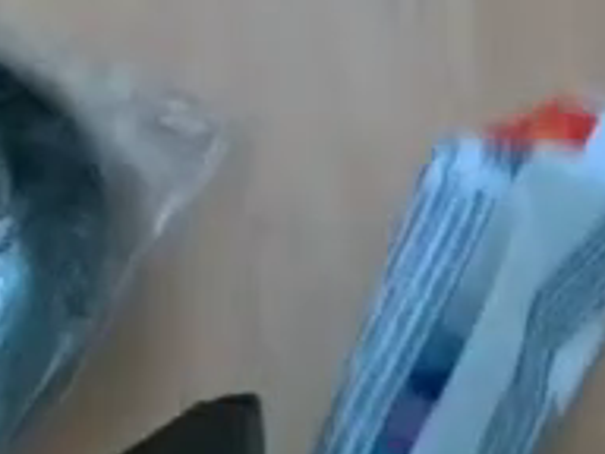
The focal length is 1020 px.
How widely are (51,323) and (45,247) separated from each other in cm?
1.0

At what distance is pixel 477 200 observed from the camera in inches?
4.38

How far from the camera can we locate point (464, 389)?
0.109 meters

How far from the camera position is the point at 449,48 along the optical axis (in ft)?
0.464

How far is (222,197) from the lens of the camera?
14.3cm

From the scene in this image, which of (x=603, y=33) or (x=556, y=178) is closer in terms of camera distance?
(x=556, y=178)

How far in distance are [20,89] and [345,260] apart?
0.158 feet

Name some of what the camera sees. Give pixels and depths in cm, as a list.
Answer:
- small white tube [461,401]: 10.9 cm

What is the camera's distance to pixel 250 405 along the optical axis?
0.335 feet

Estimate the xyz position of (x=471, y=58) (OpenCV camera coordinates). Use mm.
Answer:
(24, -23, 141)

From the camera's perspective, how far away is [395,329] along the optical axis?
0.111 meters

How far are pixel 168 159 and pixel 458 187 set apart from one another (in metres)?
0.050

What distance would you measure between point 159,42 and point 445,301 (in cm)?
6.4

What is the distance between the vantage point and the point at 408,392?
0.359 feet

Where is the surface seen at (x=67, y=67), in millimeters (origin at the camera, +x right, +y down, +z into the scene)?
(-34, -23, 153)

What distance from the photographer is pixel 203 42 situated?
0.490 feet

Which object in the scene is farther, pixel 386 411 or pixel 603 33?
pixel 603 33
